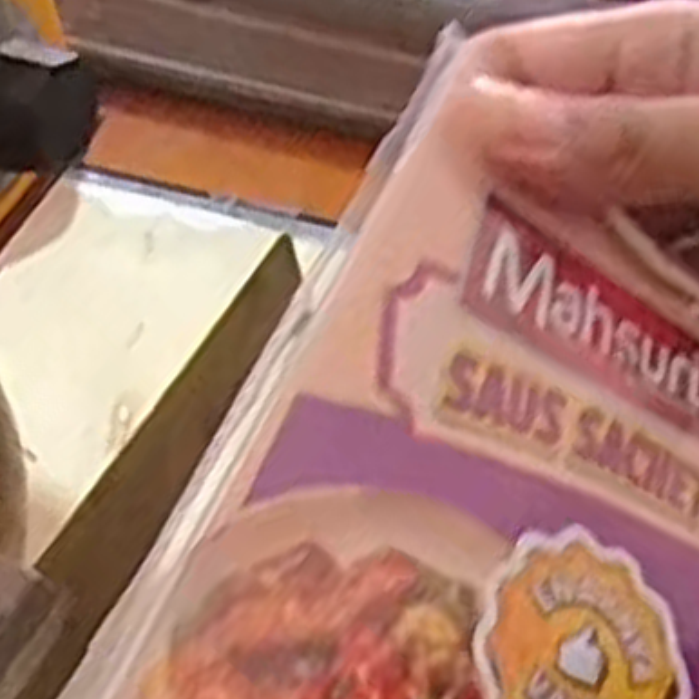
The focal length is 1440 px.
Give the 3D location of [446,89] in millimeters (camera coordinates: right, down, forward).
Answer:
(21, -55, 303)

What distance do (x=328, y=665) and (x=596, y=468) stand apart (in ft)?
0.261

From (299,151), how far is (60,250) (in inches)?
4.50

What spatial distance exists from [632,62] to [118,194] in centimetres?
34.8

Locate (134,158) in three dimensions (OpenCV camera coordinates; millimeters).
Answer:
(-101, -90, 674)

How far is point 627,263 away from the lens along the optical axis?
321 millimetres

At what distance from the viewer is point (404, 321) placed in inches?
11.22

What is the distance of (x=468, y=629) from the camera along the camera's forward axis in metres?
0.275

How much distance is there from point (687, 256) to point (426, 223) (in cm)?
8.1

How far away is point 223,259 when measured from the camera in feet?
1.903

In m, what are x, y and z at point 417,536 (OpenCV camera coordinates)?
(0.013, 0.035, 0.273)

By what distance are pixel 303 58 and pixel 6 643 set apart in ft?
1.089

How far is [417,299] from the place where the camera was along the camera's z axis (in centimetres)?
28.8

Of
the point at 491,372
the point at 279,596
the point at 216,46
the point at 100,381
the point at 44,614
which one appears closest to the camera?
the point at 279,596

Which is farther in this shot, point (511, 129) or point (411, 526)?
point (511, 129)

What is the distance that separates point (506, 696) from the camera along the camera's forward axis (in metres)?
0.277

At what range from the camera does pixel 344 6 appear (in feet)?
1.928

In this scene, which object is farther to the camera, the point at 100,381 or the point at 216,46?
the point at 216,46

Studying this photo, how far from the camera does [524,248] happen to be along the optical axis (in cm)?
30.7

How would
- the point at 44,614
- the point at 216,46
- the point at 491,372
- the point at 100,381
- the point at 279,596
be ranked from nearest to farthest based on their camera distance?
1. the point at 279,596
2. the point at 491,372
3. the point at 44,614
4. the point at 100,381
5. the point at 216,46

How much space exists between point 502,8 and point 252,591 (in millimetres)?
340

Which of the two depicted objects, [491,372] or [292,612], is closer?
[292,612]

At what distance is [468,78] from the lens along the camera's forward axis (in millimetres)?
304
